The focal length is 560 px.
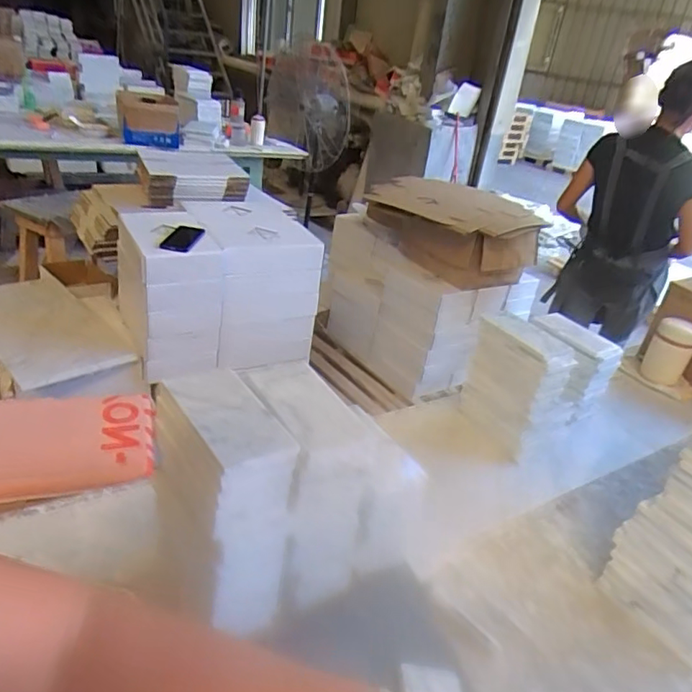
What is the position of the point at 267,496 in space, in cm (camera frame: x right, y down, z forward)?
(-7.5, 14.4, 53.5)

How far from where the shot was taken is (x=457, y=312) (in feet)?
7.521

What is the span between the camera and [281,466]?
0.524 meters

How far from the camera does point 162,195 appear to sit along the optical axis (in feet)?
5.896

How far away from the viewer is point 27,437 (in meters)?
1.116

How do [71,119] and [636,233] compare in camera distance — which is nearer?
[636,233]

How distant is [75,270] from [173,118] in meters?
0.809

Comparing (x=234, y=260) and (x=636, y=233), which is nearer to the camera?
(x=234, y=260)

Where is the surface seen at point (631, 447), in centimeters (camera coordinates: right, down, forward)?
(57.3, 20.4, 111.8)

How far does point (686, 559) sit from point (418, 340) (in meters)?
1.767

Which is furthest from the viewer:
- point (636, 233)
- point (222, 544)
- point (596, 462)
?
point (636, 233)

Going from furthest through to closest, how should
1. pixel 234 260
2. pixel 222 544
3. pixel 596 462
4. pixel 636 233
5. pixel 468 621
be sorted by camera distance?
1. pixel 636 233
2. pixel 234 260
3. pixel 596 462
4. pixel 468 621
5. pixel 222 544

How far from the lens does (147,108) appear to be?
2.385 meters

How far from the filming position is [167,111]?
95.82 inches

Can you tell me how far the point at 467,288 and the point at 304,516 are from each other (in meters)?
2.013

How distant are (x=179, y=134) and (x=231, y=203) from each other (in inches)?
40.02

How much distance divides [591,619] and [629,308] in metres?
1.661

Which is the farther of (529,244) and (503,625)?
(529,244)

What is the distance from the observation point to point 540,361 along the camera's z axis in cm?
93.9

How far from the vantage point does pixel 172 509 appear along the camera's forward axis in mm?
601

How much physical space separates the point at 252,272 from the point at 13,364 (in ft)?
2.274

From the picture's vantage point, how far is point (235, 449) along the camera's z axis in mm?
511

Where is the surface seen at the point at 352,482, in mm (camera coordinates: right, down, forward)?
(6, 142, 581)
